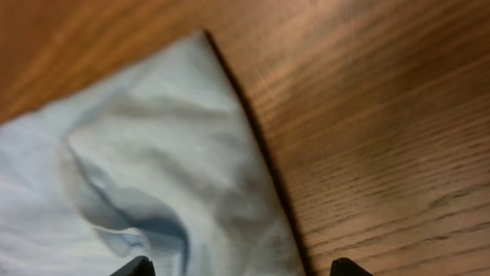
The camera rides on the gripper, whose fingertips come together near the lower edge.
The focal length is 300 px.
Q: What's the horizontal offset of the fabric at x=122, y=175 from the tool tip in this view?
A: left by 71 millimetres
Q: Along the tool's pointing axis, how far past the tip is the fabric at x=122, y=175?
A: 85 millimetres
